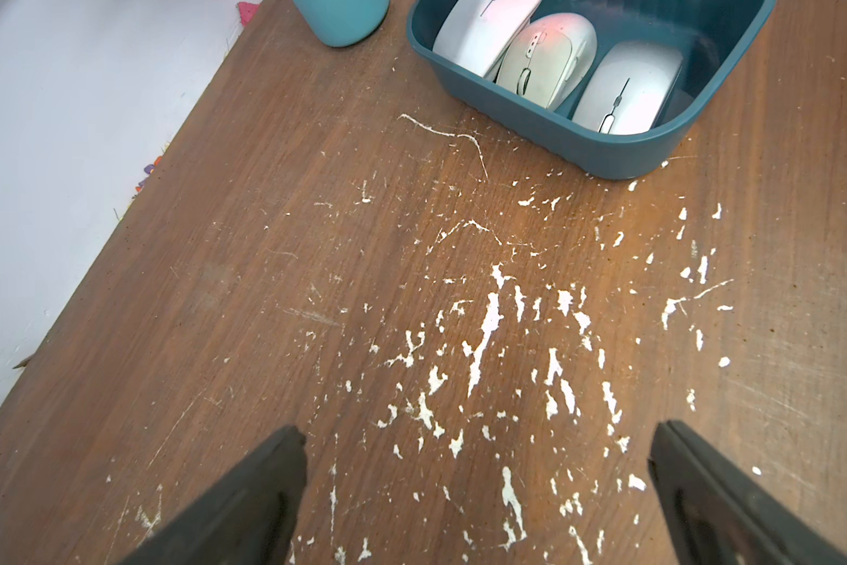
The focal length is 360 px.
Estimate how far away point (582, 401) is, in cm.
22.5
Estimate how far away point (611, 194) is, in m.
0.269
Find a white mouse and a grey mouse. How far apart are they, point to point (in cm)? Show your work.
White mouse: pixel (493, 9), depth ≈ 29.9 cm
Grey mouse: pixel (623, 100), depth ≈ 26.3 cm
Gap across the image ≈ 12.3 cm
Depth gap = 29.9 - 26.3 = 3.6 cm
Straight-line distance = sqrt(gap across the image^2 + depth gap^2) = sqrt(12.3^2 + 3.6^2) = 12.8 cm
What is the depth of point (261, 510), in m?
0.084
